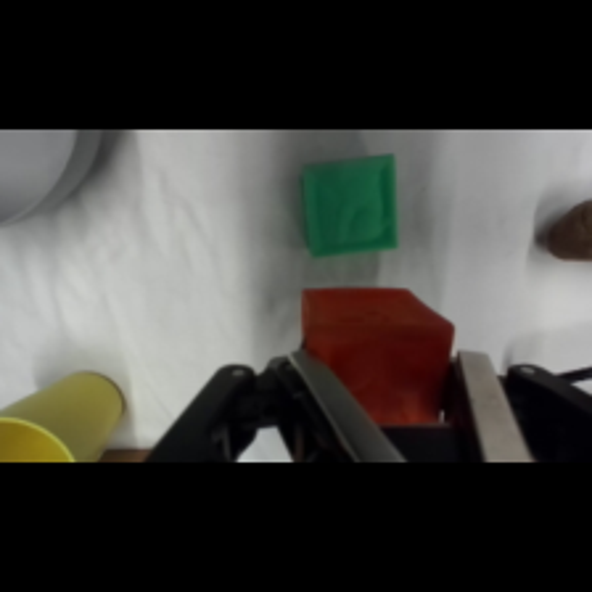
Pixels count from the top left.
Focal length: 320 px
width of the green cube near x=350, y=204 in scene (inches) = 2.2
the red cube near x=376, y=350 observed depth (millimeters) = 114
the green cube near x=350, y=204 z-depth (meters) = 0.190
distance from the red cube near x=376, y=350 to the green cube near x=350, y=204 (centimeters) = 10.6
